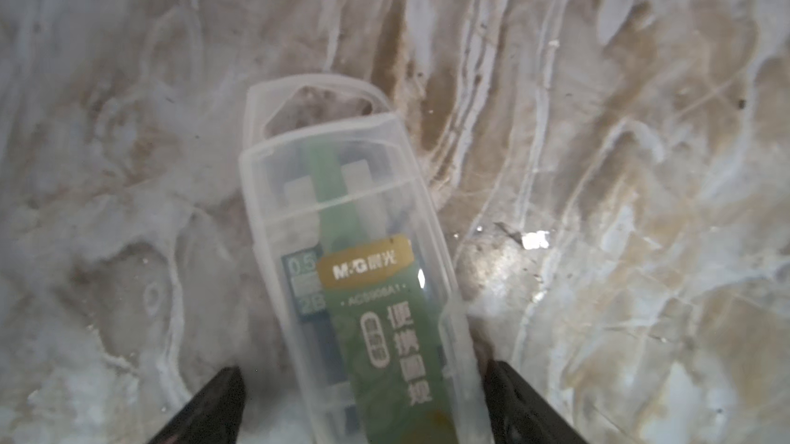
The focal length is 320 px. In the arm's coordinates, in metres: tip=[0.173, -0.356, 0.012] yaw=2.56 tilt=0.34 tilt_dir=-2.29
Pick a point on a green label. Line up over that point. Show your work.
Green label: pixel (372, 276)
Where the gripper would land: (365, 379)
Error right in the image ≈ 0.000 m
Error up in the image ≈ 0.036 m
Image right, in the arm's axes = (cos(yaw), sin(yaw)) = (cos(2.56), sin(2.56)) = (-0.836, 0.549)
Image up, in the arm's axes = (-sin(yaw), cos(yaw)) = (-0.549, -0.836)
Move = error right × image right + error up × image up = 0.000 × (-0.836, 0.549) + 0.036 × (-0.549, -0.836) = (-0.020, -0.030) m
Goal = tip + move = (0.173, -0.356) + (-0.020, -0.030) = (0.153, -0.386) m
Length of the move = √((-0.020)² + (-0.030)²) = 0.036 m
Lined up already (within 0.02 m)? 0.036 ≥ 0.02, so no
